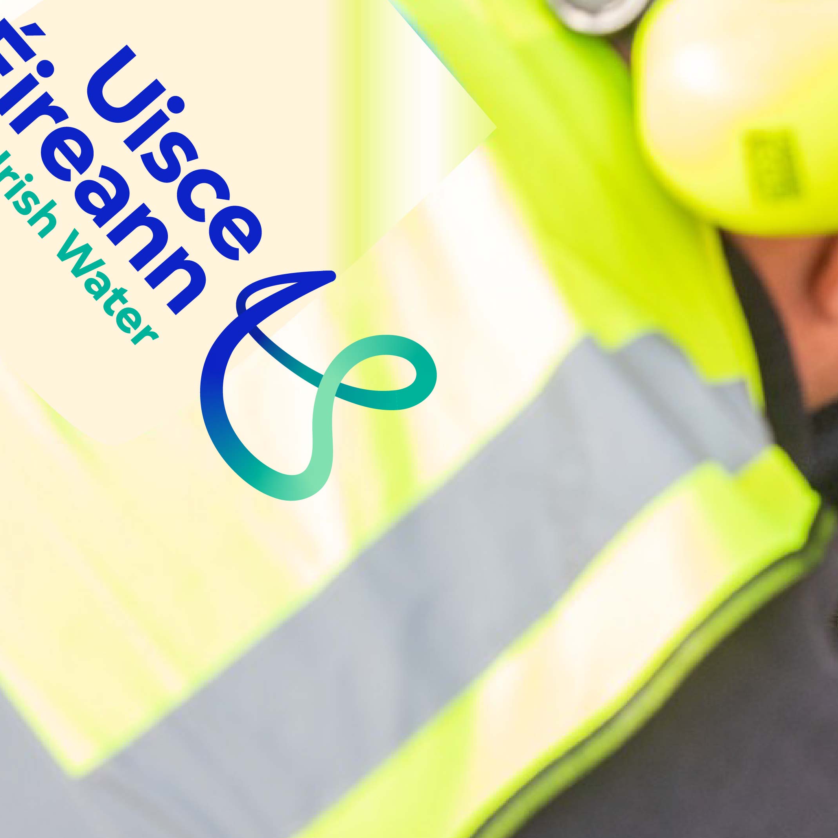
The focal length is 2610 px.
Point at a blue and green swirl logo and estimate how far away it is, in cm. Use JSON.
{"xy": [316, 380], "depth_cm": 78.2}
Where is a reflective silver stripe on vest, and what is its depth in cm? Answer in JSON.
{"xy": [417, 613], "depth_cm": 76.5}
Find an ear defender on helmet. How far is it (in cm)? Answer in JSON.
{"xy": [826, 82], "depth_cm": 76.8}
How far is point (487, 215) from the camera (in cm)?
77.9
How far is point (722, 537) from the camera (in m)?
0.759
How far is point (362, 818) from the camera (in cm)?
75.7
